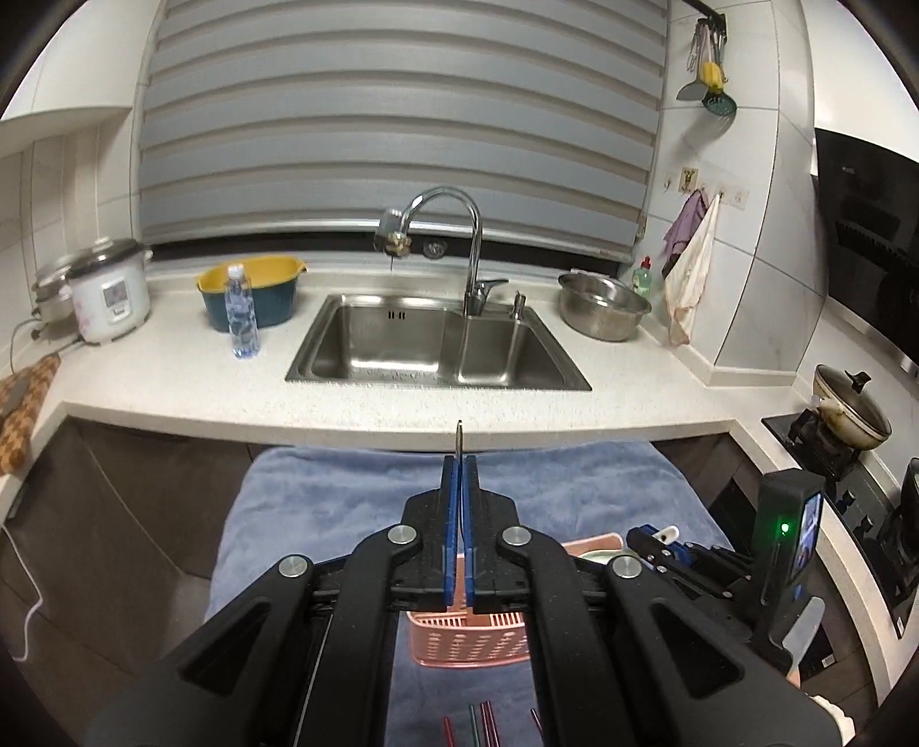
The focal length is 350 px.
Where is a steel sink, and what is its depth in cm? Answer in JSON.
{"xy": [437, 346], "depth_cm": 98.8}
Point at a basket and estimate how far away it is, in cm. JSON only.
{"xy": [464, 636], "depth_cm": 21.2}
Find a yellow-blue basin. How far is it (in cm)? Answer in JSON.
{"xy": [260, 293], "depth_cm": 63.3}
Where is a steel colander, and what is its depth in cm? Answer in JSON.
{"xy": [604, 307], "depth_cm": 81.8}
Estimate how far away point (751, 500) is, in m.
0.57
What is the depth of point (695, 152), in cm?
69.7
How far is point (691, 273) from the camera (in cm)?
73.5
